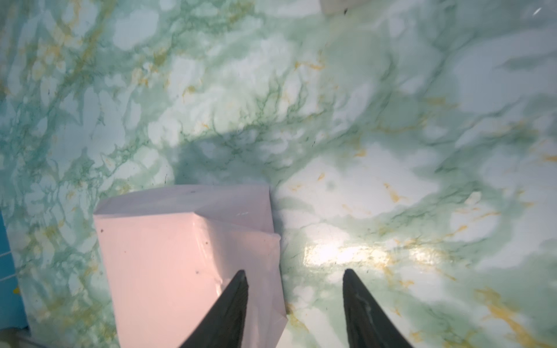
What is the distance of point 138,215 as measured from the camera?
0.135m

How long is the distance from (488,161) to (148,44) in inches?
13.82

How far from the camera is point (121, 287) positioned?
157 mm

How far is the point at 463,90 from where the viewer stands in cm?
13.5

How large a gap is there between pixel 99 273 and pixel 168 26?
1.236 feet

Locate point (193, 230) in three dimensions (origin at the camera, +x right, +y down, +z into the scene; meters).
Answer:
(-0.064, 0.036, 0.121)

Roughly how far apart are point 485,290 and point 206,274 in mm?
199

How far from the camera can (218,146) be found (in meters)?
0.212

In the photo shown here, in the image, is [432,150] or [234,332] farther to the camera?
[432,150]

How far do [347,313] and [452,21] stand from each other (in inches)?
7.22

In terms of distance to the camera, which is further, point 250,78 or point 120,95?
point 120,95

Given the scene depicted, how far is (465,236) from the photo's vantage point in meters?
0.143

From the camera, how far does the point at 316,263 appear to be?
18.6cm

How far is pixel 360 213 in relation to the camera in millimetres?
167

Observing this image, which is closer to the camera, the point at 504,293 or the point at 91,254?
the point at 504,293

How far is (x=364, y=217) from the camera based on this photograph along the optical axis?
0.167 metres

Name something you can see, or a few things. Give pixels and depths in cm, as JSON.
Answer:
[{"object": "paper", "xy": [168, 256], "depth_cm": 13.2}]

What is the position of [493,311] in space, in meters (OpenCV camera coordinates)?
(0.145, 0.098, 0.142)
